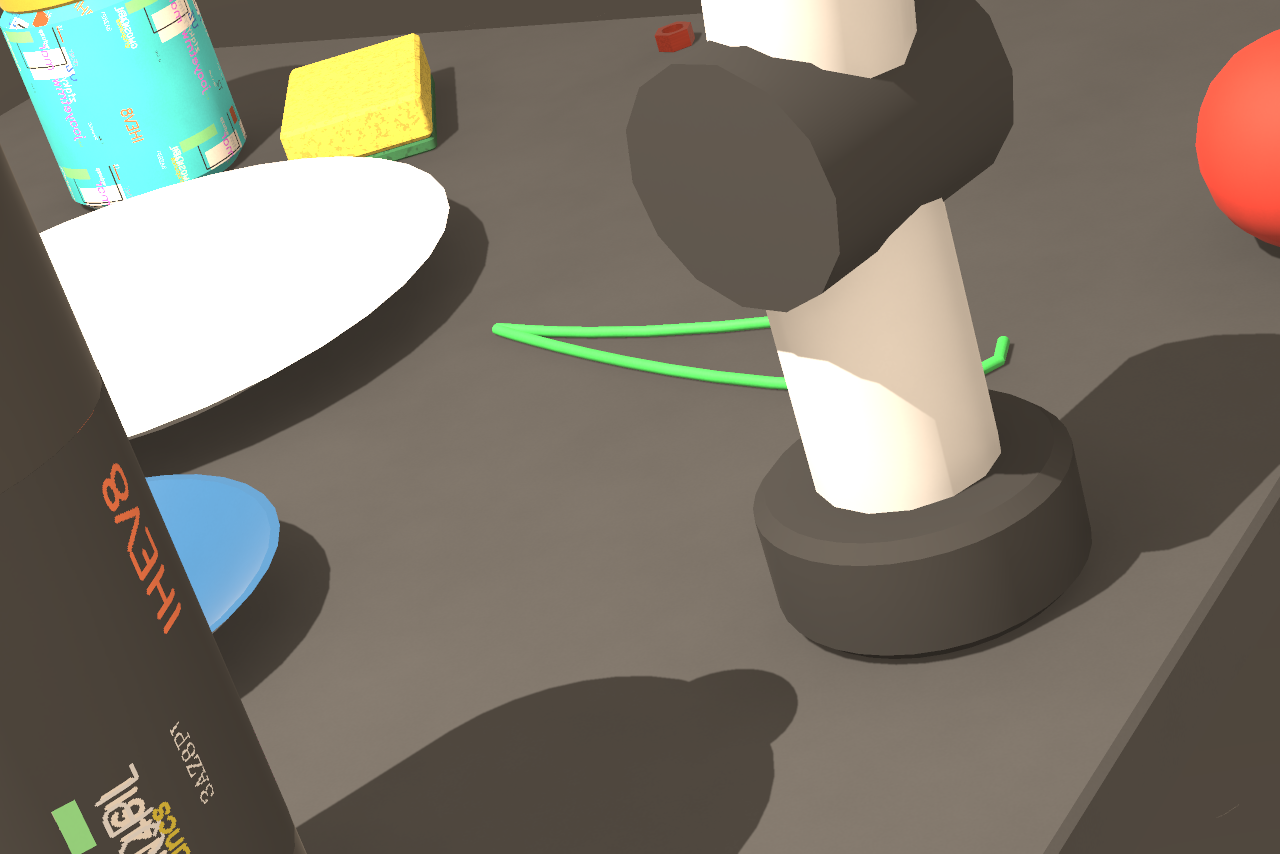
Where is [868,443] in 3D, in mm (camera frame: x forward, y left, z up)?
(558, -56, -4)

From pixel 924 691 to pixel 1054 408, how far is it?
137 mm

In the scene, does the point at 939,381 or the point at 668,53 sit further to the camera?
the point at 668,53

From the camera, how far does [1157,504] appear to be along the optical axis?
0.602 metres

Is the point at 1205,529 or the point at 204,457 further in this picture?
the point at 204,457

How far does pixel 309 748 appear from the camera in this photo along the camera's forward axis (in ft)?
2.005

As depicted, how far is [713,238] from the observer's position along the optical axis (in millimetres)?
538

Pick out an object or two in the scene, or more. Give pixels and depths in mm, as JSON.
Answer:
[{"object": "plate", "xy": [238, 275], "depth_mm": 939}, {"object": "sponge", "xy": [362, 104], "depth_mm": 1021}]

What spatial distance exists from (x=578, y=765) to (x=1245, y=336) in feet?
0.802

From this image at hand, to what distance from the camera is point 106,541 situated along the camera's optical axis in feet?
1.454

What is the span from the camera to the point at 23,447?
425 mm

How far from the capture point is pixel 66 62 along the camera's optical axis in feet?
3.388

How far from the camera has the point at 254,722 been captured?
0.631 metres

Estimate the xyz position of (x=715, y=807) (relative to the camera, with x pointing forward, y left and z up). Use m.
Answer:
(0.539, -0.018, -0.090)

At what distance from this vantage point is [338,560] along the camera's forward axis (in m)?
0.702

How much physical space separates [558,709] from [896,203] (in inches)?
6.53

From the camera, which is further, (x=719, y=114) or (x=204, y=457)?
(x=204, y=457)

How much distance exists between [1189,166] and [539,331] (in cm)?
23.4
